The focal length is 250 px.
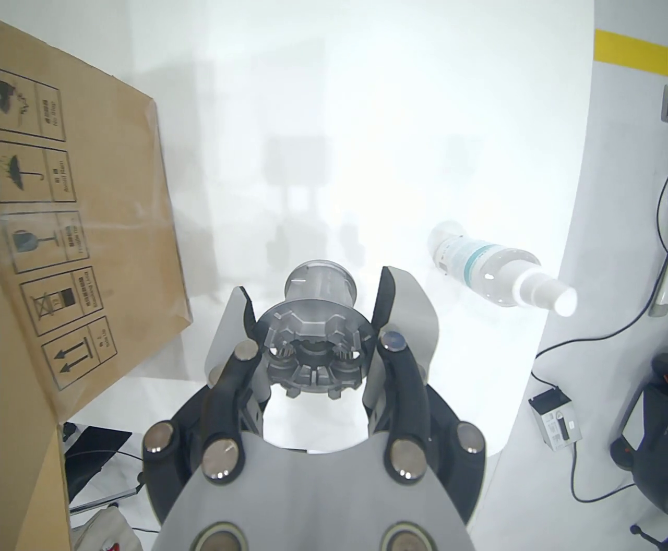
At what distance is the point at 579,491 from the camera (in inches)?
41.13

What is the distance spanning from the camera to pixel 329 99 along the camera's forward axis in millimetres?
227

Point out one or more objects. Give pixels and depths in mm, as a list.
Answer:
- small power box [556, 418]: 865 mm
- white spray bottle [490, 272]: 168 mm

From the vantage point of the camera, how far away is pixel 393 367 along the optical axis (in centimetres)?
7.6

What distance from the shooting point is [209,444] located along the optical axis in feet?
0.200

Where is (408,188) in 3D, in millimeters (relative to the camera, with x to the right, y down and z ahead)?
(81, -81, 243)

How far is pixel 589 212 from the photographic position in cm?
78.8

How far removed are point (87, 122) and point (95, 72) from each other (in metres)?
0.041

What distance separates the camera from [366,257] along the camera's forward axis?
0.266 metres

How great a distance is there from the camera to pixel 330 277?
0.131 m

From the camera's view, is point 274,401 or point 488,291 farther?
point 274,401

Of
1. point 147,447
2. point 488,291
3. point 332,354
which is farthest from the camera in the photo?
point 488,291

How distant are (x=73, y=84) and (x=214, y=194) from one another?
13.0 centimetres

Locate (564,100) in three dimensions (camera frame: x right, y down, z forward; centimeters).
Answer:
(22.2, -15.9, 20.8)

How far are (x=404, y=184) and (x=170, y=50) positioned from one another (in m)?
0.259

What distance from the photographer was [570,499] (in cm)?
107.9

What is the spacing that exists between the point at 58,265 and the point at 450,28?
35.4cm

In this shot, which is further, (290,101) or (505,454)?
(505,454)
